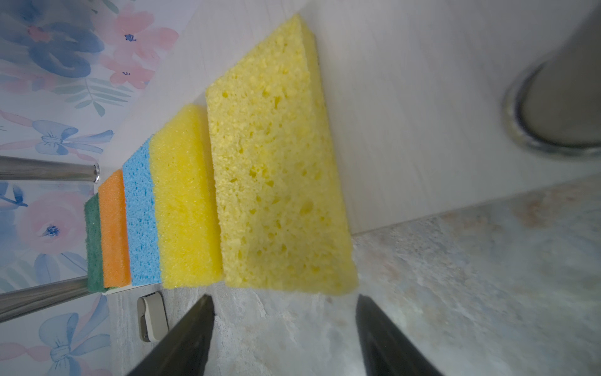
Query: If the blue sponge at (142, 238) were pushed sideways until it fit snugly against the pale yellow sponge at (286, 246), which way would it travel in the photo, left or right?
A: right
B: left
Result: A: right
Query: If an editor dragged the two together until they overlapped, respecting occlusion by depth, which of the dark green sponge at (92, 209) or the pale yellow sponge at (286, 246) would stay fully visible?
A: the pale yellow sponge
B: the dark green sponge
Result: A: the pale yellow sponge
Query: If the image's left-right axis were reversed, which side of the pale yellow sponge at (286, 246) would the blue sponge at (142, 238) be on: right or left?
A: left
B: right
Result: B: right
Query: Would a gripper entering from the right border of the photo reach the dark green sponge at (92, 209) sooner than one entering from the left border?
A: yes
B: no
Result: B: no
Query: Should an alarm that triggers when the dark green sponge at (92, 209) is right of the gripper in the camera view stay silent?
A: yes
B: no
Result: A: yes
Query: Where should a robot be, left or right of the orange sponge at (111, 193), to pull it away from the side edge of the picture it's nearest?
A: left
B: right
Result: B: right
